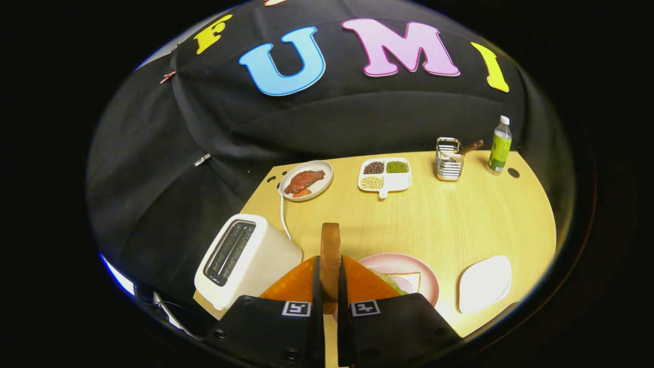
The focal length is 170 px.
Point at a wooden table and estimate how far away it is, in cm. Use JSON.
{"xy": [434, 220], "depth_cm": 33.0}
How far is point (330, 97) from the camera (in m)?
0.511
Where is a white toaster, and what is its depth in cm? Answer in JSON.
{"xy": [245, 260], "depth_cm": 20.5}
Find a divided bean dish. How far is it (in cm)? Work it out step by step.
Pixel: (384, 174)
Opposite edges: (358, 180), (412, 176)
Size in the image = √((412 - 358)² + (180 - 176)²) = 54 px
Actual size ≈ 16.1 cm
Depth = focal length × actual size / size in the image = 170 × 16.1 / 54 = 50.7 cm
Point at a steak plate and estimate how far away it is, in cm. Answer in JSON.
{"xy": [305, 180], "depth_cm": 58.5}
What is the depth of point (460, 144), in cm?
36.2
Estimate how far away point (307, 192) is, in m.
0.545
